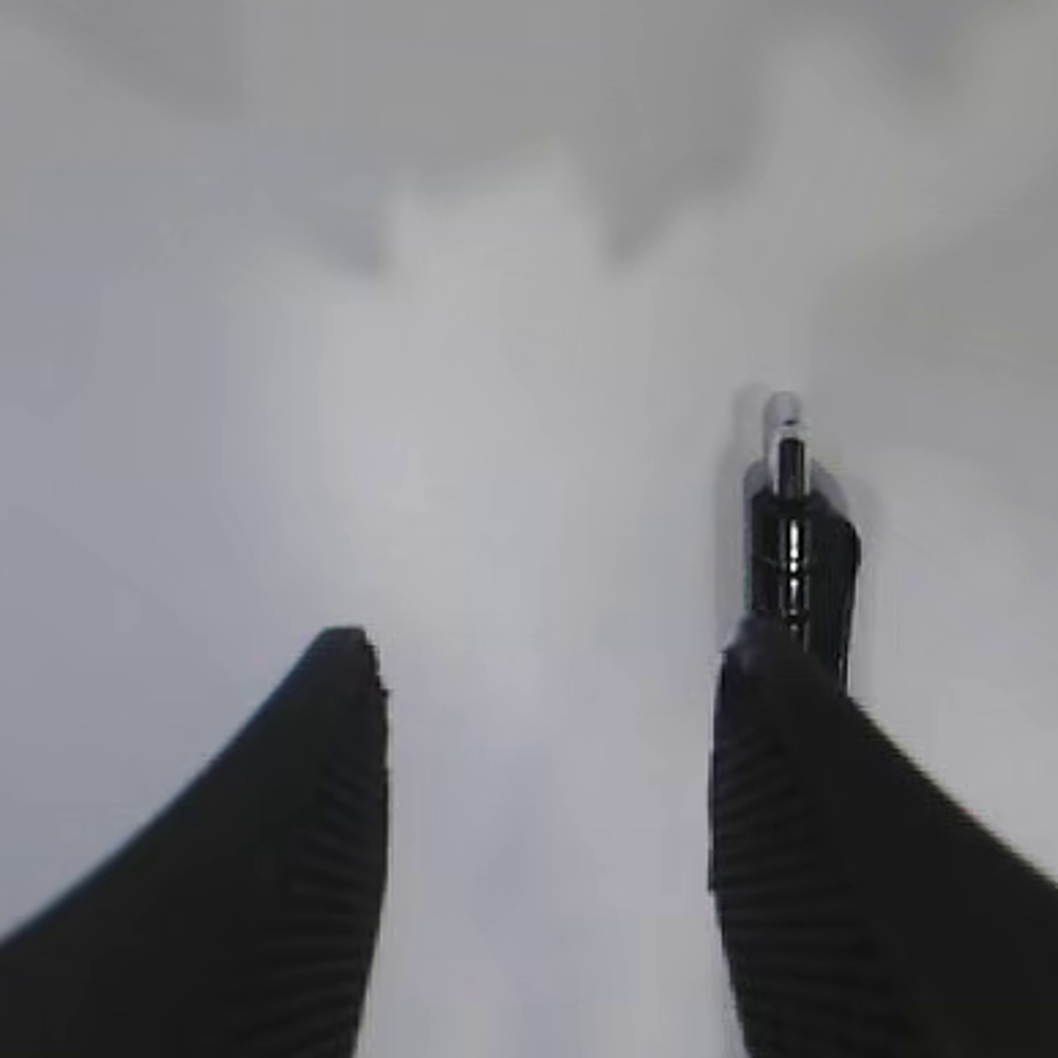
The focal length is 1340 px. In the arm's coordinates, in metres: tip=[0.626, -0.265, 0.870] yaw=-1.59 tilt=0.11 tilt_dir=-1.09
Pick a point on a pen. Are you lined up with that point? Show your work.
Pen: pixel (796, 531)
Where the gripper would land: (485, 369)
Gap right in the image: about 0.043 m
Gap up in the image: about -0.022 m
Image right, in the arm's axes = (cos(yaw), sin(yaw)) = (cos(-1.59), sin(-1.59)) = (-0.019, -1.000)
Image up, in the arm's axes = (-sin(yaw), cos(yaw)) = (1.000, -0.019)
Move = gap right * image right + gap up * image up = 0.043 * (-0.019, -1.000) + (-0.022) * (1.000, -0.019) = (-0.023, -0.043) m
New position = tip + move = (0.626, -0.265) + (-0.023, -0.043) = (0.603, -0.308) m
Distance to move = sqrt((-0.023)^2 + (-0.043)^2) = 0.049 m
Lined up (within 0.02 m)? 0.049 >= 0.02, so no
